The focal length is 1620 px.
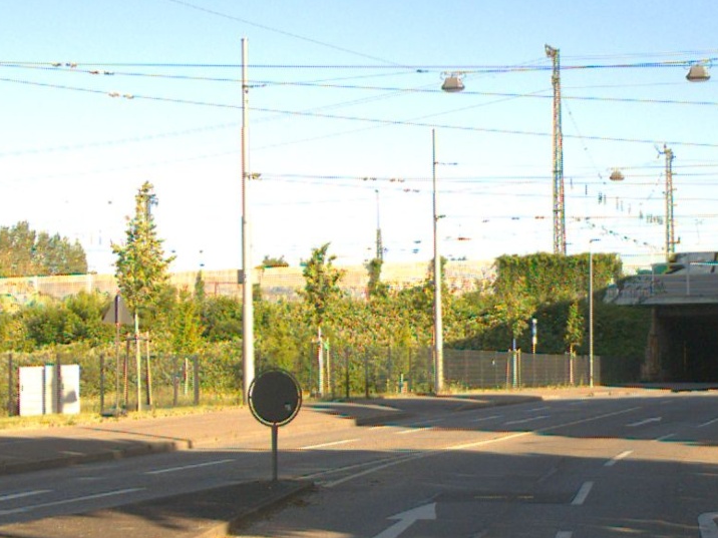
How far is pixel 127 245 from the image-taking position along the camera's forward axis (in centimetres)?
4509

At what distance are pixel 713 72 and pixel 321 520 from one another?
2532 centimetres

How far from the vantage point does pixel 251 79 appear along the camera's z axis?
47860mm

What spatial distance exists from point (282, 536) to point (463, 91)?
2707 cm

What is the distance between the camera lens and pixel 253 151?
47.7 m

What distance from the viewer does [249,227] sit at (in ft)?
156

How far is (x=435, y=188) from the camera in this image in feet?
215

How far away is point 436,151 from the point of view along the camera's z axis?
65.8 m

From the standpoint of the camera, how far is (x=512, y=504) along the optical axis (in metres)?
18.3

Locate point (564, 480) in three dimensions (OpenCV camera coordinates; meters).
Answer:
(2.84, 2.80, 22.28)

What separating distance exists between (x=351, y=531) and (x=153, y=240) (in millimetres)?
30304

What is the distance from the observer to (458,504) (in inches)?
727

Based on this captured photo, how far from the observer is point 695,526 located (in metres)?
15.5

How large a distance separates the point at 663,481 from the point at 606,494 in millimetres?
2409

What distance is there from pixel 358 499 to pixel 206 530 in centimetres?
476

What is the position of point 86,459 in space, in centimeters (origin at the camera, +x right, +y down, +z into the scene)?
(-504, 339, 3024)

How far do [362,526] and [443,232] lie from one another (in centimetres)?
5009

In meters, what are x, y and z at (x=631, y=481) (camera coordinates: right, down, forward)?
(3.72, 2.77, 21.92)
